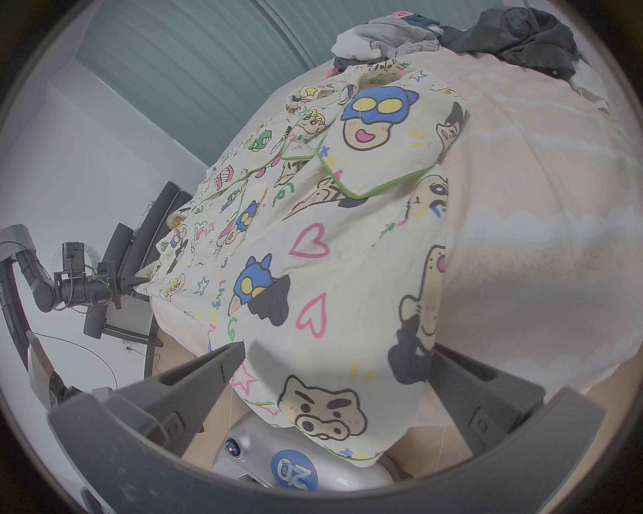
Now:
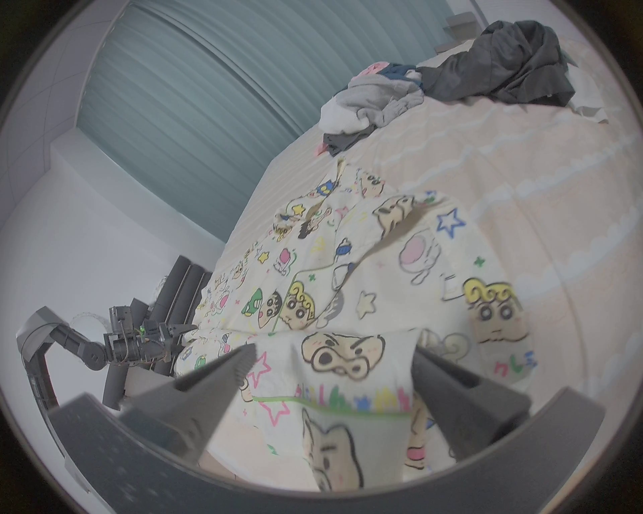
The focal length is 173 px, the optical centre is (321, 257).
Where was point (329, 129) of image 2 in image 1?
[341, 54]
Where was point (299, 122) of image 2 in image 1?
[314, 56]
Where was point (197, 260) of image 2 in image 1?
[185, 187]
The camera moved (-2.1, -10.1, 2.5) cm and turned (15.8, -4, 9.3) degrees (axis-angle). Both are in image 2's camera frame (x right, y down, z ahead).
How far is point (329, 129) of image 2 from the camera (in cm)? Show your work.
Match in image 1: (341, 54)
Lens distortion: too large to triangulate
Depth by eye ≈ 35.4 cm
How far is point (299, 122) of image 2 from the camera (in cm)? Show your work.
Match in image 1: (314, 56)
Lens distortion: too large to triangulate
Depth by eye ≈ 115.4 cm
